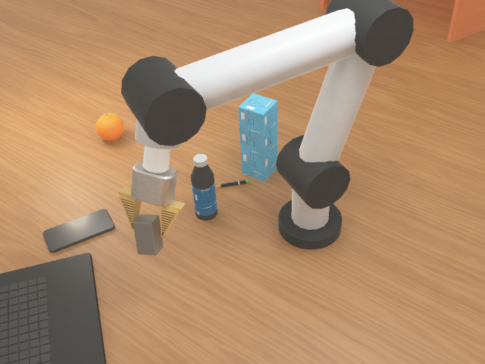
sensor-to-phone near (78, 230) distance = 4.3 feet
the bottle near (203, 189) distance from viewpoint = 4.1 feet
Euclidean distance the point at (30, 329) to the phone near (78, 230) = 0.9 feet
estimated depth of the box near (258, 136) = 4.4 feet
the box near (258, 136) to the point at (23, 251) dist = 1.9 feet
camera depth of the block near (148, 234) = 3.4 feet
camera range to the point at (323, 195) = 3.8 feet
